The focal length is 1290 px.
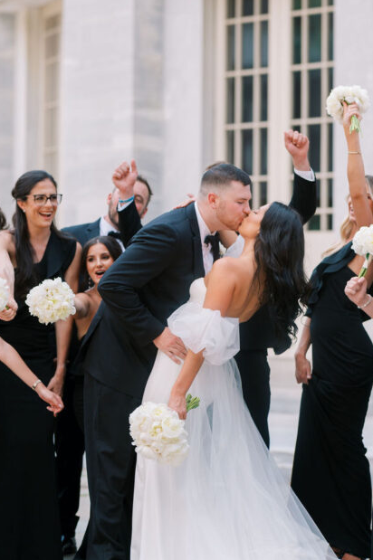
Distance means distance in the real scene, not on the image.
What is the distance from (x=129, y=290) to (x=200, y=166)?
7.02 meters

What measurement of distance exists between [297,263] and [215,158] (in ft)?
24.6

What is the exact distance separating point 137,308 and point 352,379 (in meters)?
1.32

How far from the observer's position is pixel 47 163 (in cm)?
1549

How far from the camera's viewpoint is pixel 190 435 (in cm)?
590

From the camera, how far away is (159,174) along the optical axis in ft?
43.1

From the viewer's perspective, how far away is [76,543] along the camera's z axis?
7.61 meters

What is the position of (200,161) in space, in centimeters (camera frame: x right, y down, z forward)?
(14, -120, 1295)

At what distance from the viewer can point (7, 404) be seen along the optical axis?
22.0ft

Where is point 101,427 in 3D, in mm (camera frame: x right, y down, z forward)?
(-409, 714, 6270)

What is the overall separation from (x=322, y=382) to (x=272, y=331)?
1.78ft

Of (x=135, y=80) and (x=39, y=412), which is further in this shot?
(x=135, y=80)

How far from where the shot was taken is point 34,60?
51.4ft

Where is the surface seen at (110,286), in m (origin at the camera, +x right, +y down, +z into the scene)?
(-0.35, 0.03, 6.01)

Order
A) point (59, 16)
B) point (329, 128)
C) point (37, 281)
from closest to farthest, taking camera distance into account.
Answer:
point (37, 281) < point (329, 128) < point (59, 16)

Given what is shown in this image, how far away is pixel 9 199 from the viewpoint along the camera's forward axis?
15750 millimetres

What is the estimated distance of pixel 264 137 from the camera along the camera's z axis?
1290 centimetres

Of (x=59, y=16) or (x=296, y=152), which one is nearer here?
(x=296, y=152)

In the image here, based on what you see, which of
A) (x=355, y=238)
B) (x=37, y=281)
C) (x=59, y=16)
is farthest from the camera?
(x=59, y=16)

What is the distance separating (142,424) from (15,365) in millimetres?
1130

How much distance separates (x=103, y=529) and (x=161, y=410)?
916 mm

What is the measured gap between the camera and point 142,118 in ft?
42.7

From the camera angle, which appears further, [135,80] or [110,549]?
[135,80]
